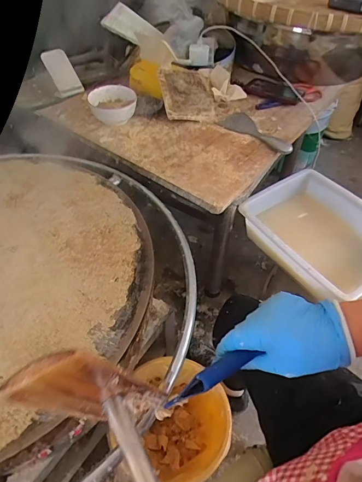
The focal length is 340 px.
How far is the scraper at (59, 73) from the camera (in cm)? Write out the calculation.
Edges: (49, 50), (73, 95)
Real size ~ 14.6 cm
Size in pixels = sqrt((73 - 49)**2 + (95 - 50)**2) = 51 px
Depth = focal length * real size / size in pixels = 340 * 14.6 / 51 = 97.3 cm
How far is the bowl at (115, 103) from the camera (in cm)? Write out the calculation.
Edges: (87, 100), (137, 100)
Real size ~ 13.0 cm
Size in pixels = 137 - 87 = 50 px
Depth = focal length * real size / size in pixels = 340 * 13.0 / 50 = 88.4 cm
